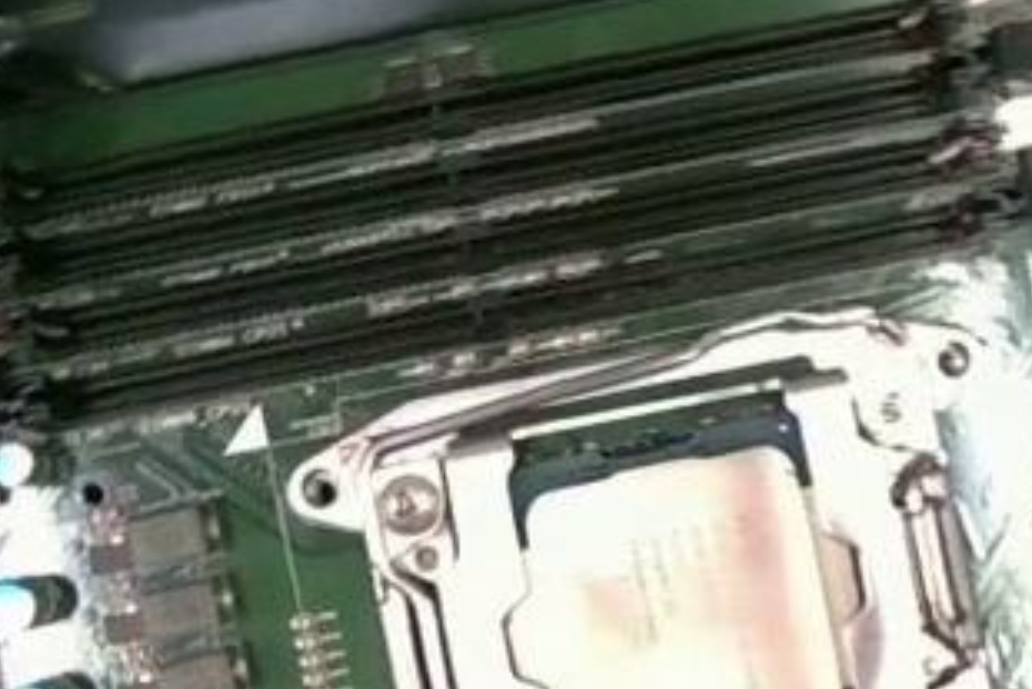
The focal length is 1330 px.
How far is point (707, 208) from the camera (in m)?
0.19
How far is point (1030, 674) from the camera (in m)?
0.19
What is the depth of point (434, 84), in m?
0.19
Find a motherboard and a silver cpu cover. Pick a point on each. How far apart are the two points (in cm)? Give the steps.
Motherboard: at (258, 550), depth ≈ 19.0 cm
Silver cpu cover: at (687, 617), depth ≈ 18.4 cm
Gap across the image ≈ 6.2 cm
Depth gap = 19.0 − 18.4 = 0.6 cm
Total distance = √(gap across the image² + depth gap²) = √(6.2² + 0.6²) = 6.2 cm
